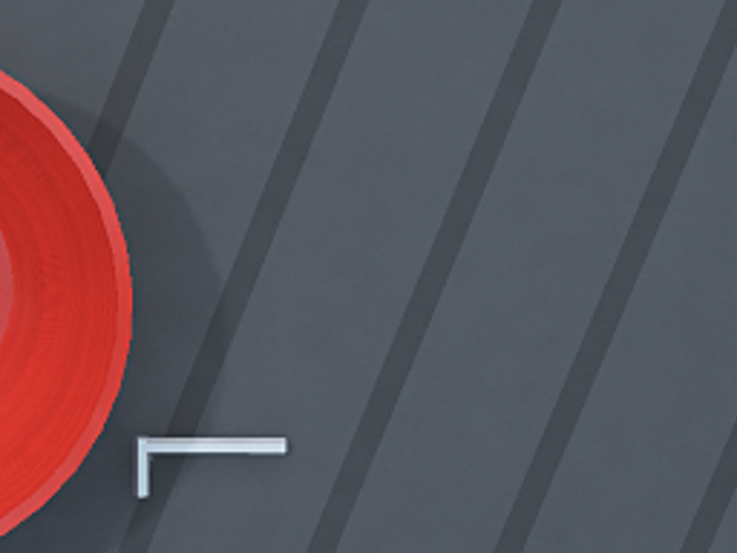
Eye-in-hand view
Tell me how far into the scene the hex key @ (197, 447) sits, measured from the camera. Answer in metres. -> 0.416 m
Give the depth of point (225, 421) relative to the camera. Answer in metres. -> 0.419 m
Give the 3D distance separating point (122, 116) and point (689, 485). Answer in metres. -> 0.156 m
depth of point (689, 485)
Answer in metres. -> 0.434 m
